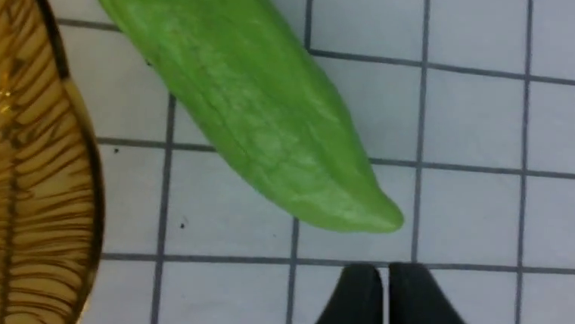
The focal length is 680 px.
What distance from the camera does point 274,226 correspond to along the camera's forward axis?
25.4 cm

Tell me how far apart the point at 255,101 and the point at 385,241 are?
8.4 cm

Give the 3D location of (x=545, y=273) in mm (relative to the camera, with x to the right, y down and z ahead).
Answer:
(106, 46, 276)

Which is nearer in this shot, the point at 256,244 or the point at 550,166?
the point at 256,244

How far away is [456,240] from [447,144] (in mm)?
38

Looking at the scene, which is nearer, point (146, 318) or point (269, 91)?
point (269, 91)

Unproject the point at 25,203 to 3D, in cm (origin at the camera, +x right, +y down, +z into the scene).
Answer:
(-8.3, 1.3, 23.1)

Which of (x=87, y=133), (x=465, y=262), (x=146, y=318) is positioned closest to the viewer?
(x=87, y=133)

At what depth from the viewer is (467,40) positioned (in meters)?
0.269

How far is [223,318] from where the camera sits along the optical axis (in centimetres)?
25.0

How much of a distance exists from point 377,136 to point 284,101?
0.060 metres

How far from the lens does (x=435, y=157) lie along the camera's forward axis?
0.873 feet

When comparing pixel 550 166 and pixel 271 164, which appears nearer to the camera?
pixel 271 164

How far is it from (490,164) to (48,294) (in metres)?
0.166

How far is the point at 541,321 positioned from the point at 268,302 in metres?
0.114

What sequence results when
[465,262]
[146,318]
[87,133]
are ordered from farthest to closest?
[465,262] → [146,318] → [87,133]

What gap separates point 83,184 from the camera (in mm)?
208

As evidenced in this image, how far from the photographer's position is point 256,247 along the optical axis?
25.3cm

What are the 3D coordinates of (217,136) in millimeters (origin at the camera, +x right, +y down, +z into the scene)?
(-22, -8, 220)

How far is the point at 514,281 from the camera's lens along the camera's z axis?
27.3 cm

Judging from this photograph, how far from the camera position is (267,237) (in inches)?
9.97

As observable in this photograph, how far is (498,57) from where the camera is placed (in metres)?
0.272

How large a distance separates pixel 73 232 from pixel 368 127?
110mm
